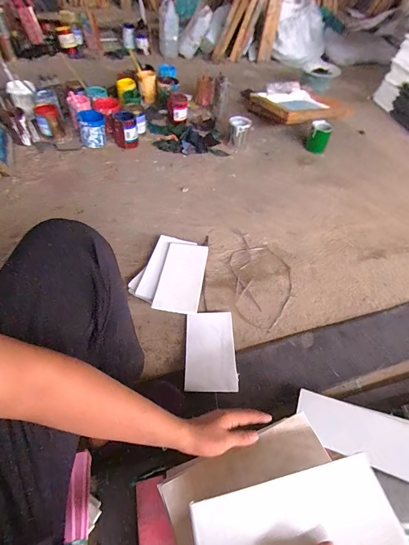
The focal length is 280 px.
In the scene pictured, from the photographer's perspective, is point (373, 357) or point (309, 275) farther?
point (309, 275)

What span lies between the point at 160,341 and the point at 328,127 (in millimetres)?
1309

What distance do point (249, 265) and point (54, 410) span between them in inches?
30.86

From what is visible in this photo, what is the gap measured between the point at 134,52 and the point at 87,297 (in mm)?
2270

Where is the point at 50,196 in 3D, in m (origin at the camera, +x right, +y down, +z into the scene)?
(-0.647, -0.321, 1.194)

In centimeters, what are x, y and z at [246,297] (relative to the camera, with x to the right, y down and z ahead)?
(13.9, 8.2, 95.2)

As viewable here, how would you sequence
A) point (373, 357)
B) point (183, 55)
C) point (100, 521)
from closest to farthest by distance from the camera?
point (100, 521) < point (373, 357) < point (183, 55)

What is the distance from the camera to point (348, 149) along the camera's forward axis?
1.537 m

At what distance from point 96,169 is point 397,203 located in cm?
136.3

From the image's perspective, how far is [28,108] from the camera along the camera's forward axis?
1461 millimetres

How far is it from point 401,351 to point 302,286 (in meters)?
0.343

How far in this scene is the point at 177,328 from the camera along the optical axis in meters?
0.855

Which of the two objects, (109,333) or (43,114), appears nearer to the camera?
(109,333)

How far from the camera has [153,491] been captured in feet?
2.023

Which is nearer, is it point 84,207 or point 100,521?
point 100,521

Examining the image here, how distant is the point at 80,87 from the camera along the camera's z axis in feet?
4.917

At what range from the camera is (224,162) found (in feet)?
4.596

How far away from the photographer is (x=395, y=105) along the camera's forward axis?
160.5 cm

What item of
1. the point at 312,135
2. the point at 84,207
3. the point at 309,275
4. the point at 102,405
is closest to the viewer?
the point at 102,405

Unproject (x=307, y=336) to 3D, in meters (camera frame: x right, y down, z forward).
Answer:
(0.314, 0.196, 0.864)

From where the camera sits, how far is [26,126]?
1266mm

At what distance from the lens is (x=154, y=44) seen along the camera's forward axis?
2053 millimetres

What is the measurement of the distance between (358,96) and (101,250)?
1.950 metres
